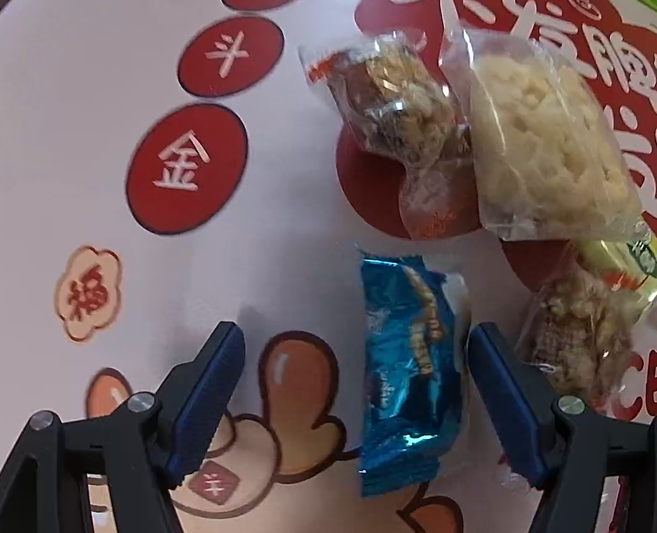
Prompt: how far is the point at (168,346) from the blue packet located at (406,374) in real life
Tell me briefly.
Response: Roughly 8.4 centimeters.

Prompt: The point at (168,346) or the blue packet located at (406,374), which one's closer? Tell me briefly.
Response: The blue packet located at (406,374).

Prompt: Depth to the point at (104,77), please. Answer in a sentence.
Response: It's about 15.9 centimeters away.

Prompt: distance camera the point at (298,336)
Tell me briefly.
Response: 12.7 centimeters, roughly.

Prompt: What depth does the camera see the point at (353,411) at? Answer in a sentence.
Response: It's 12.1 centimeters away.

Prompt: Camera-to-point at (312,10) range? Tell me briefly.
Response: Depth: 17.1 centimeters.

Prompt: I want to know how far the point at (348,27) is from the camera. Answer in a sentence.
Response: That's 16.7 centimeters.

Prompt: Say the depth of the point at (607,324). Answer in a sentence.
Response: It's roughly 10.1 centimeters from the lens.

